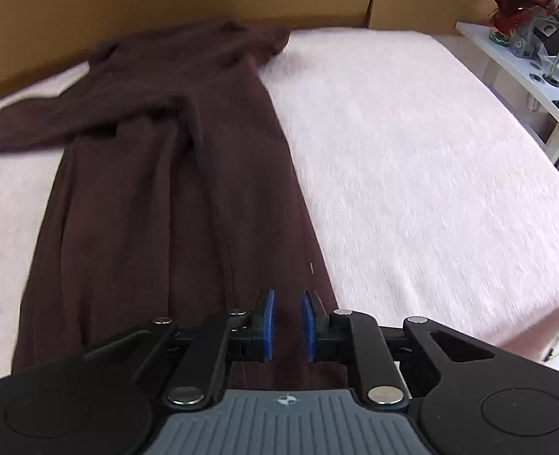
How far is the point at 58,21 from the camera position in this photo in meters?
0.28

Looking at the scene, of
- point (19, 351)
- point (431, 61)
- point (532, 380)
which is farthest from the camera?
point (431, 61)

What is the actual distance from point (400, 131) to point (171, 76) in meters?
0.20

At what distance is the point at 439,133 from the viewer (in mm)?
246

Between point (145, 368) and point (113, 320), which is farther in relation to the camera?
point (113, 320)

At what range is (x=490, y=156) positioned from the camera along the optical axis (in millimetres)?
232

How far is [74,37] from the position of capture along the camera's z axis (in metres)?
0.30

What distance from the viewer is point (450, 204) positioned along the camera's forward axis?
0.21 metres

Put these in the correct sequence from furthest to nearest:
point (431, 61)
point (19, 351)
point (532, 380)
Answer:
1. point (431, 61)
2. point (19, 351)
3. point (532, 380)

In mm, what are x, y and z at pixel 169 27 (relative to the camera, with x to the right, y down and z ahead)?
(-124, -219, 309)

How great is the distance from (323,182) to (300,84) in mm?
114

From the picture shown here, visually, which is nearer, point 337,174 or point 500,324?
point 500,324

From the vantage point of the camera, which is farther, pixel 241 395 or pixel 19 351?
pixel 19 351

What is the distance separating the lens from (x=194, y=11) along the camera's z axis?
12.16 inches

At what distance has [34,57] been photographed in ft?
1.02

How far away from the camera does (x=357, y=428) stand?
0.162 ft

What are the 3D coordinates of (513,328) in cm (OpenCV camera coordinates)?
(13.7, 6.1, 15.7)

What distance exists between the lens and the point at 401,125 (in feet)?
0.82

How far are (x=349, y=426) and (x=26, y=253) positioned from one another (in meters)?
0.23

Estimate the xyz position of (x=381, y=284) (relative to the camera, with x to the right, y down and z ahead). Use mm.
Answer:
(56, 32, 176)

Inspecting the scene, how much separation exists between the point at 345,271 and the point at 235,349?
0.357 feet

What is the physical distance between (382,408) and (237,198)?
13.3 cm

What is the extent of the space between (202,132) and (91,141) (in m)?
0.10
